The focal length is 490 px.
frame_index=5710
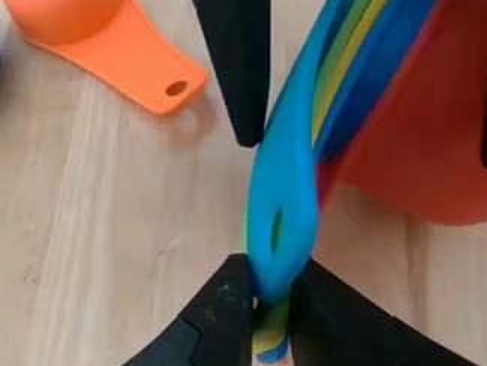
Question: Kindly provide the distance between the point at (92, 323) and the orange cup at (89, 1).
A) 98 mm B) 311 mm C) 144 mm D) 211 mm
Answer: C

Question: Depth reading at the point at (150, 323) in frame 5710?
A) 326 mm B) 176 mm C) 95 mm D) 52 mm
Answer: B

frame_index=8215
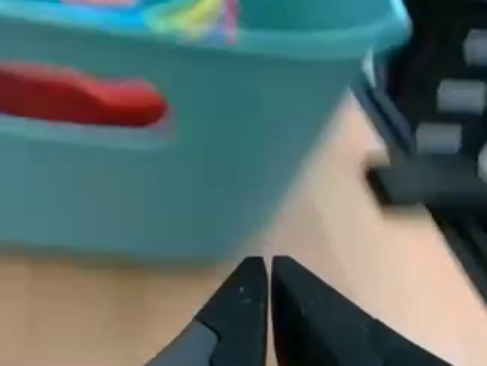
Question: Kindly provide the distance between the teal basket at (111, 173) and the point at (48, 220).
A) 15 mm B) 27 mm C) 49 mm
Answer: B

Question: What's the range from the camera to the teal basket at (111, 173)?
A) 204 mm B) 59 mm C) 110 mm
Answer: C

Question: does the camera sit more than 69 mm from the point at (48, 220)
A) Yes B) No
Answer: A

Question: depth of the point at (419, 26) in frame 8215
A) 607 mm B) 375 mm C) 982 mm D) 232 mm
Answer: B

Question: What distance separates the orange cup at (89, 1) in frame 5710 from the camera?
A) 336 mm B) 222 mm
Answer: B

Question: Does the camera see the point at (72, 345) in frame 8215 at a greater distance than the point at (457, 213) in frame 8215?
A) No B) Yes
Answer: A

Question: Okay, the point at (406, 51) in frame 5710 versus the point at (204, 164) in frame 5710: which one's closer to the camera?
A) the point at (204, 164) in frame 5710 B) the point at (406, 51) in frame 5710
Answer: B

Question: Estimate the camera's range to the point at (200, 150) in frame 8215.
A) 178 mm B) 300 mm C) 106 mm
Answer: C

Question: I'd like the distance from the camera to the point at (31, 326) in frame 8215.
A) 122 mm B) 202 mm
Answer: A

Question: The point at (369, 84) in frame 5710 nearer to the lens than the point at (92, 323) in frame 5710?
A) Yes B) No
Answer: A

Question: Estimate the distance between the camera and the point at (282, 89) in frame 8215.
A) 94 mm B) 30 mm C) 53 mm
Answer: A

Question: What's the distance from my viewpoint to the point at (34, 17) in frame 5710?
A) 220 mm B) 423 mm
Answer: A

